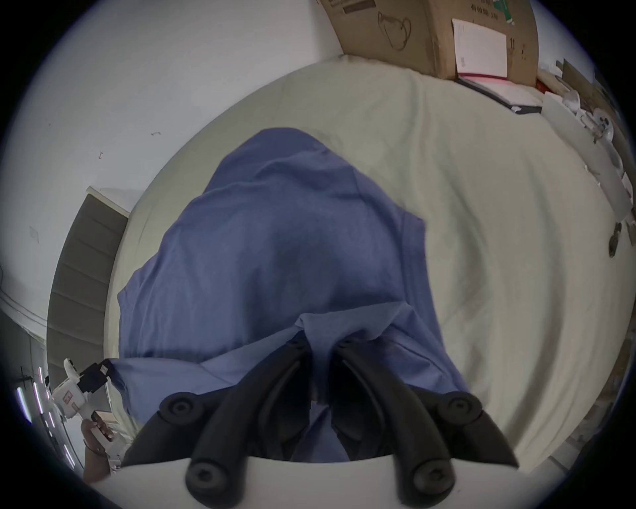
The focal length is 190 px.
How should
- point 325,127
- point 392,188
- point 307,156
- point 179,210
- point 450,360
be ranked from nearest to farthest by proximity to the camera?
1. point 450,360
2. point 392,188
3. point 307,156
4. point 325,127
5. point 179,210

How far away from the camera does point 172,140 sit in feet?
2.039

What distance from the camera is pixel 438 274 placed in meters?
0.119

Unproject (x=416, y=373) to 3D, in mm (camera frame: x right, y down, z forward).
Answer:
(68, 82, 101)

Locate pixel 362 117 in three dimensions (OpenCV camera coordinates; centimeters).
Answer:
(6.4, -19.7, 21.9)

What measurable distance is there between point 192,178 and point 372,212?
1.413ft

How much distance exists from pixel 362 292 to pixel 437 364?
0.079 meters

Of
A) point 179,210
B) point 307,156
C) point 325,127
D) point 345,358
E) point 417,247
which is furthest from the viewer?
point 179,210

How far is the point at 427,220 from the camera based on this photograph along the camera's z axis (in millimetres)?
136

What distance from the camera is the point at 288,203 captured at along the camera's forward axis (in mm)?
190

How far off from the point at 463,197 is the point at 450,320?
10.7 centimetres

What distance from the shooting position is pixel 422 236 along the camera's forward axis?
5.27 inches

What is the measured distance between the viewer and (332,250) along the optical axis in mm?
159

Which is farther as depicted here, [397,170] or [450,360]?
[397,170]

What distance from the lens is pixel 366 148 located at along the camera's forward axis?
19.0 cm

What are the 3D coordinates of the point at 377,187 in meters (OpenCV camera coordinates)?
(0.055, -0.062, 0.161)

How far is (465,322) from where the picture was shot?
0.099m

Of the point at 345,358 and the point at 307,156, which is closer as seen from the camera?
the point at 345,358

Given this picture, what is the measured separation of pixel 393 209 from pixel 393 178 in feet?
0.129

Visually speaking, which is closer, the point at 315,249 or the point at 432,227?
the point at 432,227

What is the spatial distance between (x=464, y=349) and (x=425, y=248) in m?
0.081

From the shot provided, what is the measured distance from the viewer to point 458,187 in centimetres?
13.5

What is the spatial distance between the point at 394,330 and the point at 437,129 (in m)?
0.234
